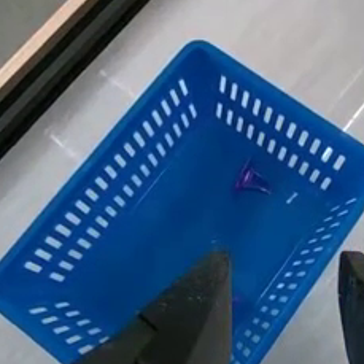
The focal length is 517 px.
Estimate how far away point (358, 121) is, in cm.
30.0
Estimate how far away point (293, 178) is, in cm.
28.5
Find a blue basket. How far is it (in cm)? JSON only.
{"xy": [188, 210], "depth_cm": 28.3}
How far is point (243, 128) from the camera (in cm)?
28.2
